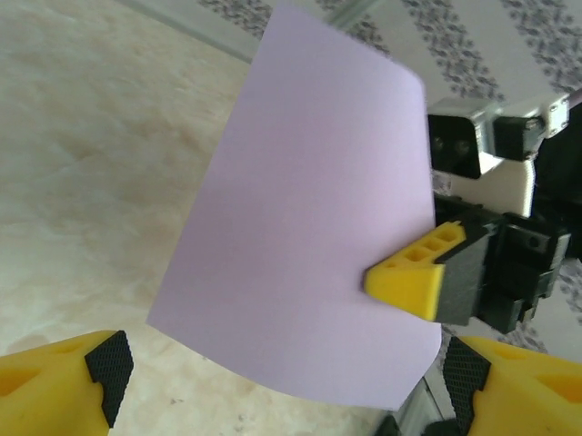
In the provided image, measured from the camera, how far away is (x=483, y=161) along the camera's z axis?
20.2 centimetres

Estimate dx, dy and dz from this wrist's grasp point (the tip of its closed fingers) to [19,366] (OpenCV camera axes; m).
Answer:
(-0.055, -0.005, -0.022)

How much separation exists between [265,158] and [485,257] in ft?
0.46

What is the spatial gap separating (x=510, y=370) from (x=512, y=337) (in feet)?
2.30

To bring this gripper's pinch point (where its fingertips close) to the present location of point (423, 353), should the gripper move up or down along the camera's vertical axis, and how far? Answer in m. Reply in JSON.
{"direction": "down", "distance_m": 0.055}

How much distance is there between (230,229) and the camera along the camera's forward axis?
0.18 meters

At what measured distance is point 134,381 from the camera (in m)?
0.30

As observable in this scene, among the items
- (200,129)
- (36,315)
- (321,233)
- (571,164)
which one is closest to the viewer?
(321,233)

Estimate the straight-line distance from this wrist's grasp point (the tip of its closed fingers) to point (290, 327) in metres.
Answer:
0.11

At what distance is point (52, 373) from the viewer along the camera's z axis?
68 millimetres

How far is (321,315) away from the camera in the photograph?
202 millimetres

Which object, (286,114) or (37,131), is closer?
(286,114)

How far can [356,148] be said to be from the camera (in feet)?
0.57

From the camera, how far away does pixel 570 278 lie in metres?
0.59

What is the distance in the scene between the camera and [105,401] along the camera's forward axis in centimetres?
8.4

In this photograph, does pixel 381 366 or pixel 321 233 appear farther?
pixel 381 366

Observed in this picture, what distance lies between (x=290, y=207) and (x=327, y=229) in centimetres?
2.4

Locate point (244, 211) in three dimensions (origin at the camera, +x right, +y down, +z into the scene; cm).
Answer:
(-2.0, -0.5, 17.4)

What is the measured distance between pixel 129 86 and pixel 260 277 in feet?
1.21

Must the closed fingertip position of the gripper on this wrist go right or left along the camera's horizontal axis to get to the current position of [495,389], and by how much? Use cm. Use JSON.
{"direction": "right", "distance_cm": 4.3}

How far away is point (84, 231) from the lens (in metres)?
0.32

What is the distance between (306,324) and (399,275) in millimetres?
58

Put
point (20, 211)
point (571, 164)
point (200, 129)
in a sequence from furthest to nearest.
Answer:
point (200, 129) > point (20, 211) > point (571, 164)

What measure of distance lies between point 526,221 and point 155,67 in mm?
487

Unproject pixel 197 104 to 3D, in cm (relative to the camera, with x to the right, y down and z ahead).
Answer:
(-13.2, -17.6, 54.1)

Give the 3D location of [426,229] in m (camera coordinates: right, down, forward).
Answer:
(0.082, 0.005, 0.206)

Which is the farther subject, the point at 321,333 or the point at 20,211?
the point at 20,211
